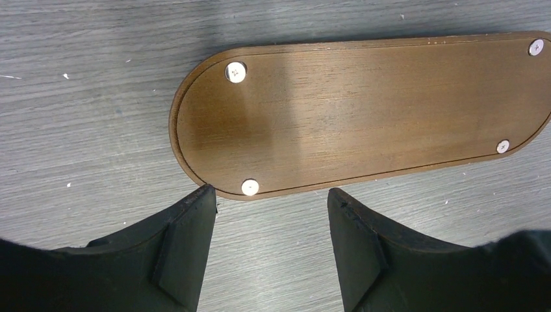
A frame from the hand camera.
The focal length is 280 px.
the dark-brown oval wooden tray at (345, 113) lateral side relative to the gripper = Right.
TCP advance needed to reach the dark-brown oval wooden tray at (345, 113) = 2.4 inches.
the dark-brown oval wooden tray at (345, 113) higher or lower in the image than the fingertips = Higher.
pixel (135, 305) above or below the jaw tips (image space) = Below.
